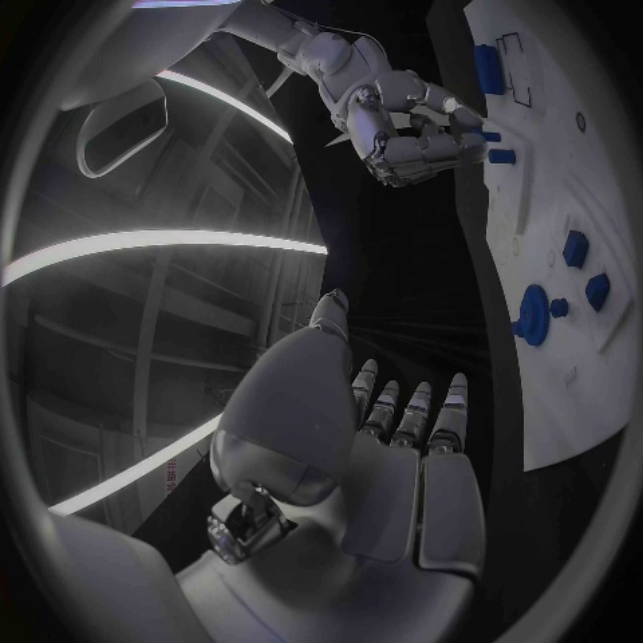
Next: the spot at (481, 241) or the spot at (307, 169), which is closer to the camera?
The spot at (481, 241).
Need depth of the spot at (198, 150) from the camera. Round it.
64 in.
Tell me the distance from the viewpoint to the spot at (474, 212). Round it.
13 in.
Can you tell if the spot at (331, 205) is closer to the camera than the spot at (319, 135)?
No.
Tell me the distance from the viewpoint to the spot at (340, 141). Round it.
41 in.
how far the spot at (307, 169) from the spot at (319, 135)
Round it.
12 in.
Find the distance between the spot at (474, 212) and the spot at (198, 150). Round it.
113 in.
